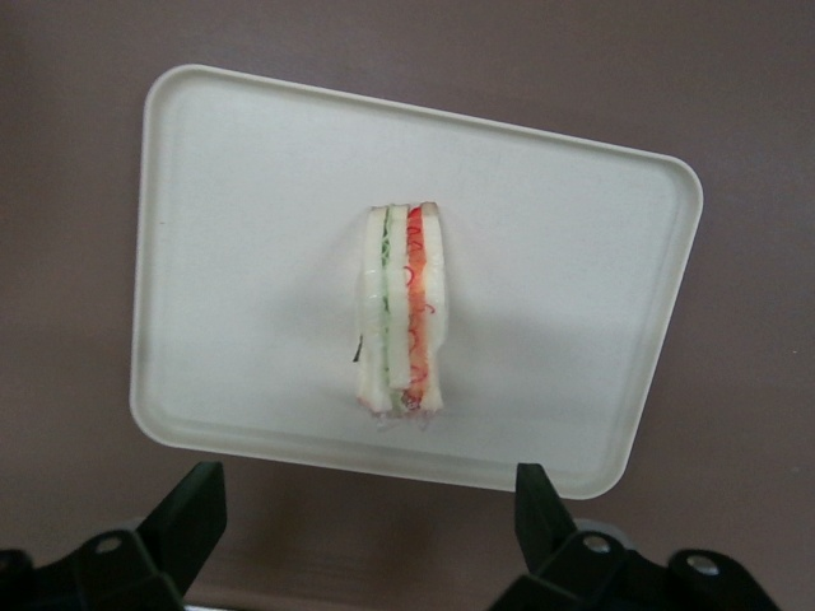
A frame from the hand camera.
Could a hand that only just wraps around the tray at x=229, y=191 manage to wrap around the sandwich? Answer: yes
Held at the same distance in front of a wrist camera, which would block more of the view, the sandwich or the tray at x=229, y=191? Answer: the tray
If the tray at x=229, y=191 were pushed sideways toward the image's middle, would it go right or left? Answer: right
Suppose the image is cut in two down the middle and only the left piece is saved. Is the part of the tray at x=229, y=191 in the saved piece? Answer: yes
